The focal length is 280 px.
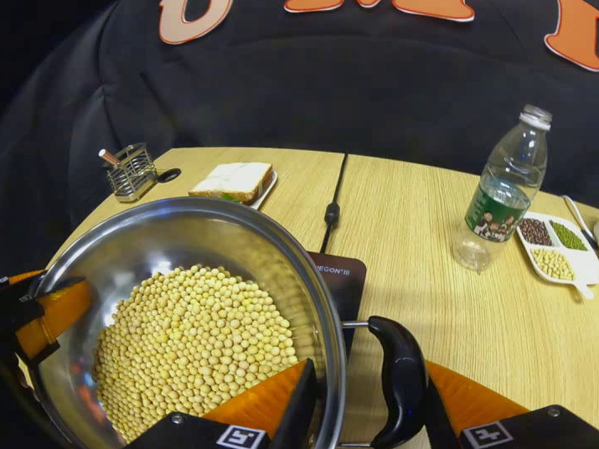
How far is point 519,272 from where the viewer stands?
27.5cm

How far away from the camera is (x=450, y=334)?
0.761 ft

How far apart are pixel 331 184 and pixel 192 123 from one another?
0.45 meters

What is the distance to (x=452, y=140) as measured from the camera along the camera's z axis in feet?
1.62

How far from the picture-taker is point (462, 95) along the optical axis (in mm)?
410

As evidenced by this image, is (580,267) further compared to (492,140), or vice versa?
(492,140)

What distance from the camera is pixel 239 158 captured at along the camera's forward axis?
24.92 inches

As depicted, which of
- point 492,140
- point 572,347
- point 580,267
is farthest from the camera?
point 492,140

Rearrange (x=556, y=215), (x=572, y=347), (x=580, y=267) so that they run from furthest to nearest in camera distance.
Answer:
1. (x=556, y=215)
2. (x=580, y=267)
3. (x=572, y=347)

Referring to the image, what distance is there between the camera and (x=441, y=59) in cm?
36.8

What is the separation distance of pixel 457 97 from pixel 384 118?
0.16 metres

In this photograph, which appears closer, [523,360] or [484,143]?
[523,360]

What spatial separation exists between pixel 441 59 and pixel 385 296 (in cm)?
49.3

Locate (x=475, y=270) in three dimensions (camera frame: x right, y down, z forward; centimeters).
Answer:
(23.0, 6.8, 29.4)

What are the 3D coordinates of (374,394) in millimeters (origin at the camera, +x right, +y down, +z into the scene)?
(59, 176, 192)

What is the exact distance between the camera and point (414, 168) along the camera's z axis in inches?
20.82

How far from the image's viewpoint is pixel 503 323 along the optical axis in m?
0.22

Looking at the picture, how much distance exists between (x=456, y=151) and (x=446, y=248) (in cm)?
32.1

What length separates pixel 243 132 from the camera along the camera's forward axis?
633 mm

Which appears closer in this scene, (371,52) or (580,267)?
(580,267)

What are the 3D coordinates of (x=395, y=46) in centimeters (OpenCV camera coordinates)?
(15.0, -38.8, 37.7)

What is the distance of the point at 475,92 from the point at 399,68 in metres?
0.17

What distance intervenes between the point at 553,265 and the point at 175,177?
78.1 cm
